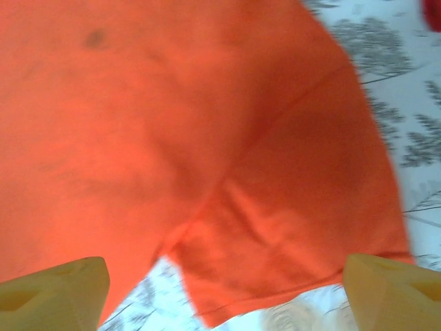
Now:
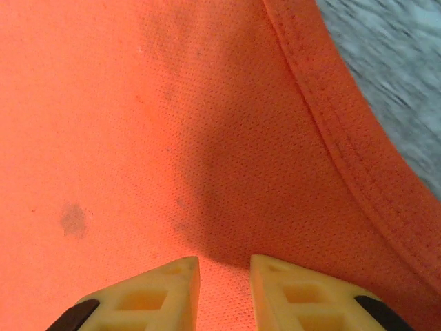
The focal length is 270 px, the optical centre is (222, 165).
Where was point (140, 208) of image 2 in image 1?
[184, 122]
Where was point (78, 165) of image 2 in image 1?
[149, 97]
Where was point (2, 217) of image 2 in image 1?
[78, 126]
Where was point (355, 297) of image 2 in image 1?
on the gripper
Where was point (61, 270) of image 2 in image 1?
[115, 160]
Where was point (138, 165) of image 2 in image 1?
[189, 99]
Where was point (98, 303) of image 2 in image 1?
on the gripper
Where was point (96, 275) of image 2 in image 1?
[142, 162]
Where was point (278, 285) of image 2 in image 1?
on the gripper
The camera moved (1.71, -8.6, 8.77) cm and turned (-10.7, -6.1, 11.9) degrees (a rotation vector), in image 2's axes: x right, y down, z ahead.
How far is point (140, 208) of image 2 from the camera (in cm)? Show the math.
Same point in image 1: (184, 122)
Lens distortion: small
Corrected for the turn = (184, 122) rotated by (10.7, 6.1, -11.9) degrees = (198, 75)
Parallax in y = 75 - 208 = -133 px
Pixels from centre = 75 - 165 = -90 px
Depth = (focal length * move down - pixels from centre * move ahead) / parallax = (270 * (-8.6) - (-90) * 8.77) / (-133) = (-2322 - (-789.3)) / (-133) = -1532.7 / (-133) = 11.5 cm
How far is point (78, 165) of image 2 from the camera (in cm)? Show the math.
Same point in image 1: (149, 97)
Lens distortion: small
Corrected for the turn = (149, 97) rotated by (10.7, 6.1, -11.9) degrees = (157, 58)
Parallax in y = 58 - 165 = -107 px
Pixels from centre = 58 - 165 = -107 px
Depth = (focal length * move down - pixels from centre * move ahead) / parallax = (270 * (-8.6) - (-107) * 8.77) / (-107) = (-2322 - (-938.39)) / (-107) = -1383.61 / (-107) = 12.9 cm
